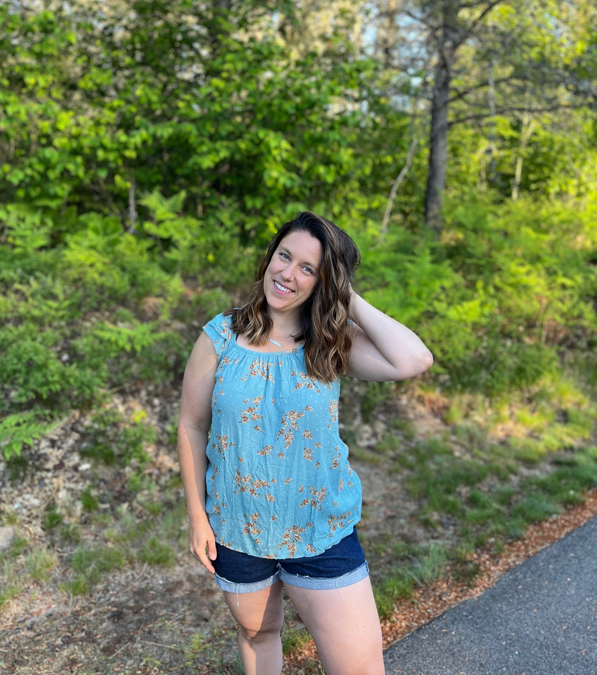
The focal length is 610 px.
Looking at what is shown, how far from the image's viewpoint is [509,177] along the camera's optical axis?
9539 mm

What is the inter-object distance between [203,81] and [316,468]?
6.05m

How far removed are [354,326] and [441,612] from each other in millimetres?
1884

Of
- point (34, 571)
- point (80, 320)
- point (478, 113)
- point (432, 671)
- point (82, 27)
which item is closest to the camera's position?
point (432, 671)

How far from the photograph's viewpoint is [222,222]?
22.4ft

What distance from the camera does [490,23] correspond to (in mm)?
8875

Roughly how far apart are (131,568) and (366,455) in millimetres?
2109

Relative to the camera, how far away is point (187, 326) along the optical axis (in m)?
5.62

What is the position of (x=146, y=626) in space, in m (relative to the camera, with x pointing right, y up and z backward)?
(-0.79, -1.50, -3.15)

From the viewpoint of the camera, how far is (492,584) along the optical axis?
11.3ft

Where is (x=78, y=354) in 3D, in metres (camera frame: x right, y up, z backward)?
(-1.78, -0.14, -4.94)

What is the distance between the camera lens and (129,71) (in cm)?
678

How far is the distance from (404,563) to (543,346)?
11.4ft

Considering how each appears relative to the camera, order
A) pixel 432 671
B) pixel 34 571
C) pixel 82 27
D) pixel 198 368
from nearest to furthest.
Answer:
pixel 198 368 → pixel 432 671 → pixel 34 571 → pixel 82 27

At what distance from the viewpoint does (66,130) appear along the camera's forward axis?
6.19 metres

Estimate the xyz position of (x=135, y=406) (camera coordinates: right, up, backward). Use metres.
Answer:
(-1.29, -0.55, -4.79)

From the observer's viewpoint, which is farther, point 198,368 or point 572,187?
point 572,187

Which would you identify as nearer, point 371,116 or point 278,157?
point 278,157

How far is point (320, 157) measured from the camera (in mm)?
6762

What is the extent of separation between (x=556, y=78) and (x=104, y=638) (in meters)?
7.68

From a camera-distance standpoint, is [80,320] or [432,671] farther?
[80,320]

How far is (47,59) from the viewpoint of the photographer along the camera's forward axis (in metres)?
6.34

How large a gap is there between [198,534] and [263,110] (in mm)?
5022
